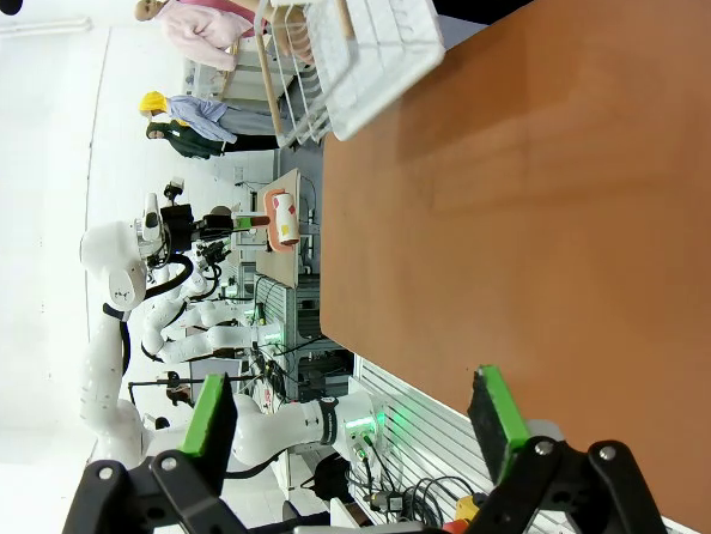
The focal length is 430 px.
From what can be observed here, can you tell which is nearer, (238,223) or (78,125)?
(238,223)

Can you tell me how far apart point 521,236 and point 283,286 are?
1870 mm

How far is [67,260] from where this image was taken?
10.381 feet

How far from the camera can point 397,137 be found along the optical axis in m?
0.874

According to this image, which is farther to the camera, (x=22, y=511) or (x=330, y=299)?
(x=22, y=511)

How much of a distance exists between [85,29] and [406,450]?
14.345 ft

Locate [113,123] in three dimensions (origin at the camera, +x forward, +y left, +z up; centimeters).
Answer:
(329.0, 214.9, 127.5)

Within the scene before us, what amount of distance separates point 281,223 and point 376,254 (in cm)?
22.5

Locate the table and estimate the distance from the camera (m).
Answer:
(550,217), 0.496 m

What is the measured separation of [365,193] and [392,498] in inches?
29.37

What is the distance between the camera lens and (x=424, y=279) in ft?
2.556

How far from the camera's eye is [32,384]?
2998 millimetres

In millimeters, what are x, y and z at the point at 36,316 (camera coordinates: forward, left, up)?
(3044, 2783, -420)

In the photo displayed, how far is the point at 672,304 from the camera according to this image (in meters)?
0.336

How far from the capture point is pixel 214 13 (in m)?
2.232

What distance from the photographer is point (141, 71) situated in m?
3.366

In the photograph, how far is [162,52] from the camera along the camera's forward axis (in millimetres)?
3425

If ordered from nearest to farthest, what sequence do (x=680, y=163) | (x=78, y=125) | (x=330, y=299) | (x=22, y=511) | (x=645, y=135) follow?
(x=680, y=163)
(x=645, y=135)
(x=330, y=299)
(x=22, y=511)
(x=78, y=125)
